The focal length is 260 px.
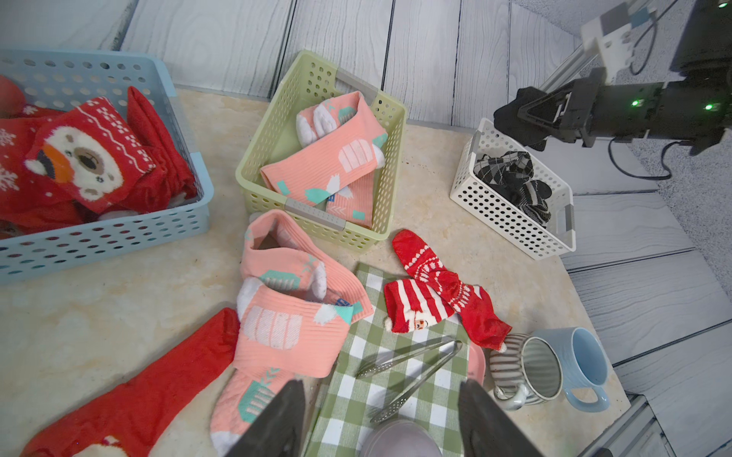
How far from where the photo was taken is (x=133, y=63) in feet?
1.031

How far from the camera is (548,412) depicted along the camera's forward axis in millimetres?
461

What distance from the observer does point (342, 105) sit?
43.1 cm

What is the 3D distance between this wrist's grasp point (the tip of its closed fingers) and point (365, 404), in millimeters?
284

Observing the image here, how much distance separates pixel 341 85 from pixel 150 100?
0.287 meters

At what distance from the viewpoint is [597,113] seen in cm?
30.6

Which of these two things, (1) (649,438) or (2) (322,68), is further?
(1) (649,438)

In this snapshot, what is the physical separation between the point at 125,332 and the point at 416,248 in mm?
394

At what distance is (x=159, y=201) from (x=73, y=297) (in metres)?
0.121

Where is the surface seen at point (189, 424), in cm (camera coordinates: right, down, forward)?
(-19.5, 18.0, 26.8)

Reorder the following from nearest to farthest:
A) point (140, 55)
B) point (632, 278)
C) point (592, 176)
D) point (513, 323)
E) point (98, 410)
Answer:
point (98, 410), point (140, 55), point (513, 323), point (632, 278), point (592, 176)

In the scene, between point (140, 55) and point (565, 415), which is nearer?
point (140, 55)

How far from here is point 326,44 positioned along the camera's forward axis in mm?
453

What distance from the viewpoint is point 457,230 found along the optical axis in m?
0.544

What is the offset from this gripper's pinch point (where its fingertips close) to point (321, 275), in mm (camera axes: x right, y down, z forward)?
(-64, -11, 219)

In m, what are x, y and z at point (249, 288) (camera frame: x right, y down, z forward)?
(-0.141, 0.051, 0.289)

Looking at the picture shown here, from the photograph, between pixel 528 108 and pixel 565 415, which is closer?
pixel 528 108

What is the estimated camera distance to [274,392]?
29.8 cm

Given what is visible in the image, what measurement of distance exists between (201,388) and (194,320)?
7.1 cm

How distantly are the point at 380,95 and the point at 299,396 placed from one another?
49.9cm

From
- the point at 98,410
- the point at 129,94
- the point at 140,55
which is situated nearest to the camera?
the point at 98,410

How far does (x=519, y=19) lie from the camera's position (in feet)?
1.710

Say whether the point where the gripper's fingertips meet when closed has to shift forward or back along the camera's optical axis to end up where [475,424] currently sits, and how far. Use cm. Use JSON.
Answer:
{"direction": "back", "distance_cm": 1.9}

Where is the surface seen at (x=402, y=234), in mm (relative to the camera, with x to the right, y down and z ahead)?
(51, -10, 456)

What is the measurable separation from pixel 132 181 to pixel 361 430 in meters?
0.373

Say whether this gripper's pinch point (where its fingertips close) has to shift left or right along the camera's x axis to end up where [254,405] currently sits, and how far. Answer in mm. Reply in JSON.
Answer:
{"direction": "left", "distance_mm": 133}

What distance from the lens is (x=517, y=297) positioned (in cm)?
54.5
